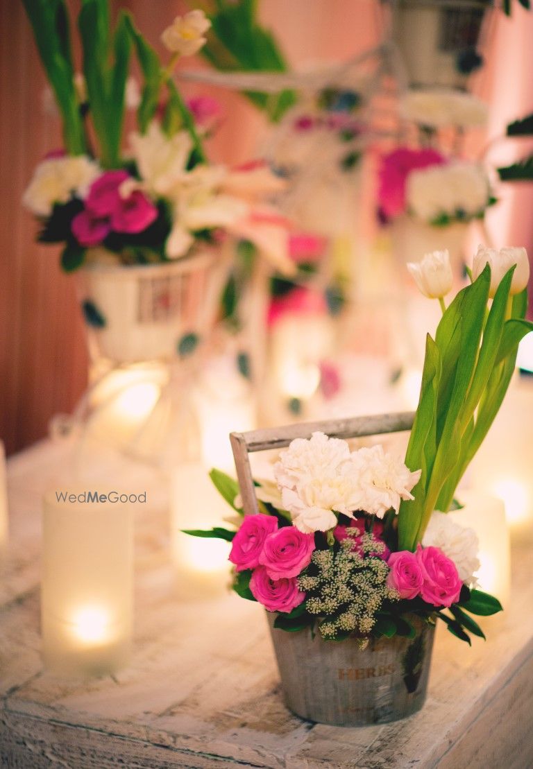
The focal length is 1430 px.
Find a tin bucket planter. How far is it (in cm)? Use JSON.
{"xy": [341, 661], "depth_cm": 108.9}
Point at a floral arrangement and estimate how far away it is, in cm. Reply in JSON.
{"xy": [383, 499], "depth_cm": 104.9}
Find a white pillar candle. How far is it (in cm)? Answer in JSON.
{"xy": [87, 583], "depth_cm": 118.6}
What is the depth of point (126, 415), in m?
1.708
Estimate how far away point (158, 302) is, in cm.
149.3
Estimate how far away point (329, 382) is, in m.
1.713
